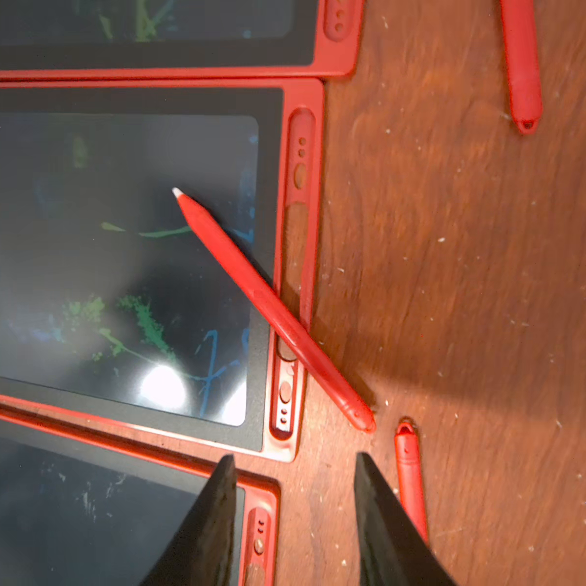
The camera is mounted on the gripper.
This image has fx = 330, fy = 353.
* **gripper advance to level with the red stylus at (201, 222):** 2.6 inches
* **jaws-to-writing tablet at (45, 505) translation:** left by 5.3 inches, down by 3.3 inches, forward by 1.7 inches
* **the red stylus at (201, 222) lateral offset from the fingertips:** left by 1.6 inches
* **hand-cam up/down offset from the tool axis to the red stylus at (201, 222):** up by 2.0 inches
